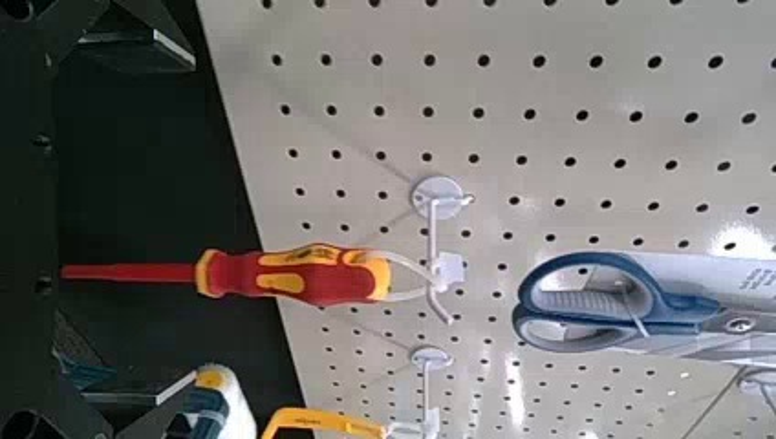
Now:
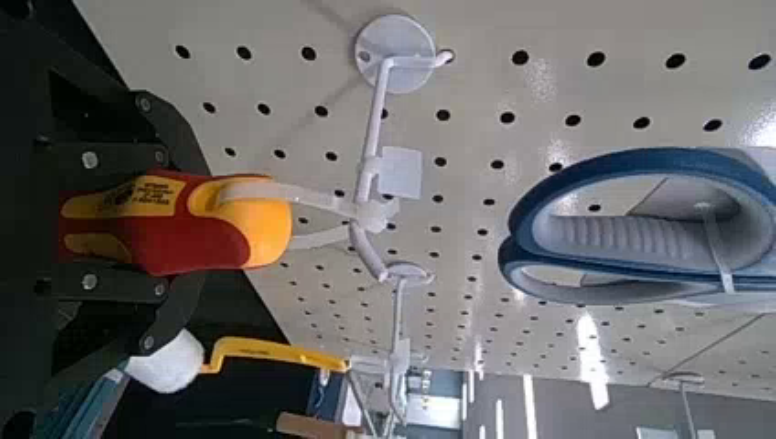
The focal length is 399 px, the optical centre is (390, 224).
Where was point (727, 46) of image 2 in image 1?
[633, 197]
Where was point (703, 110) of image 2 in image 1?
[627, 233]
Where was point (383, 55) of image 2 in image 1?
[431, 197]
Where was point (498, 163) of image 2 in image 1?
[503, 266]
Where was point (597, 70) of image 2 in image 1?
[561, 208]
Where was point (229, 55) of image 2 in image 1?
[331, 194]
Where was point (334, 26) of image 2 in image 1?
[401, 180]
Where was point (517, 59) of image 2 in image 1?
[512, 201]
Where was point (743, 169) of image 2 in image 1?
[628, 262]
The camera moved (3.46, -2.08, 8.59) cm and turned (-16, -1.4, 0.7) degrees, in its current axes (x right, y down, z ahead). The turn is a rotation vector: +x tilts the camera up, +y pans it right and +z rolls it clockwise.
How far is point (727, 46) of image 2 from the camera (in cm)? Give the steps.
Match in image 1: (633, 197)
Lens distortion: small
With the camera's turn undone = (633, 197) rotated by (16, 1.4, -0.7) degrees = (661, 75)
Shift in x = 661 - 727 = -66 px
Pixels from centre = 661 - 390 = 271 px
Depth = (focal length * move right - pixels from centre * move ahead) / shift = (399 * 3.46 - 271 * 8.59) / (-66) = (1380.54 - 2327.89) / (-66) = -947.35 / (-66) = 14.4 cm
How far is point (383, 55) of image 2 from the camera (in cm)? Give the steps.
Match in image 1: (431, 197)
Lens distortion: small
With the camera's turn undone = (431, 197) rotated by (16, 1.4, -0.7) degrees = (443, 79)
Shift in x = 443 - 383 = 60 px
Pixels from centre = 443 - 390 = 53 px
Depth = (focal length * move right - pixels from centre * move ahead) / shift = (399 * 3.46 - 53 * 8.59) / 60 = (1380.54 - 455.27) / 60 = 925.27 / 60 = 15.4 cm
